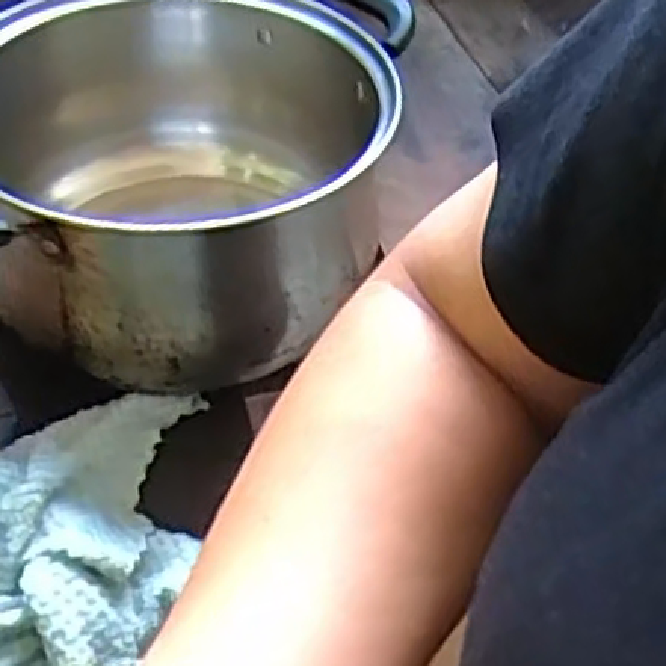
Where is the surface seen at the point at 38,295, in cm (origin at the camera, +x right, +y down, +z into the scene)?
(-15.4, -2.1, 53.5)

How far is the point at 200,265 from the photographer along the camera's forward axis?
1.657ft

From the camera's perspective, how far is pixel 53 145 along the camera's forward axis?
665 millimetres

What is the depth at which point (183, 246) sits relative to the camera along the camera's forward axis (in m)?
0.495

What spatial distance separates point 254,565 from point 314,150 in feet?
1.344

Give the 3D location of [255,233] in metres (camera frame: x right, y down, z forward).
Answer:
(-0.038, -0.050, 0.498)

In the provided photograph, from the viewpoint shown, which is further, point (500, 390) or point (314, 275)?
point (314, 275)

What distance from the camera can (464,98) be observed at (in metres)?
0.767

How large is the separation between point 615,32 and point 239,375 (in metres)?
0.347

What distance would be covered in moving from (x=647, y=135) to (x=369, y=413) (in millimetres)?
126

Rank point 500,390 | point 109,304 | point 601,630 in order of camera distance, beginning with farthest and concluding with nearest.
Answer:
point 109,304 > point 500,390 > point 601,630

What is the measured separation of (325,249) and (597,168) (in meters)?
0.277

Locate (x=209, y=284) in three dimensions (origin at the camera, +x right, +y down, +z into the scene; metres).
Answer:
(-0.063, -0.025, 0.516)

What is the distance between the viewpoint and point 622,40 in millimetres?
267

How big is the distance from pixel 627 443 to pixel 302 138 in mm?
481

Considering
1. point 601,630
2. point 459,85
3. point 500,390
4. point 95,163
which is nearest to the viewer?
point 601,630

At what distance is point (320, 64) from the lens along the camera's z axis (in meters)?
0.641

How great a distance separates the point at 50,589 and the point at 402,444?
8.71 inches

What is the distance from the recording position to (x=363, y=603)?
30.3cm

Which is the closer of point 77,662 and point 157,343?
point 77,662

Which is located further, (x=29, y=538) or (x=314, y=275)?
(x=314, y=275)

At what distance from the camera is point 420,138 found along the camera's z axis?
0.734m

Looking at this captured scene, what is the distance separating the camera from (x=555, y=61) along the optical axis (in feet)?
0.986
